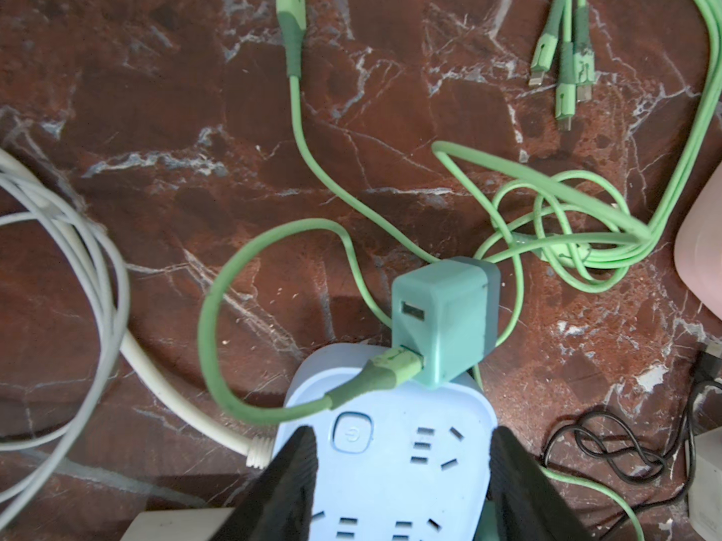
Input: Would turning the camera to the left make the mint green connector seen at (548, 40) drift toward the edge of the frame?
[A] yes
[B] no
Output: [A]
Input: Suppose the image is cut down the middle and the two halves trade places. Would the mint green connector then sit in the left-hand half?
[A] no
[B] yes
Output: [B]
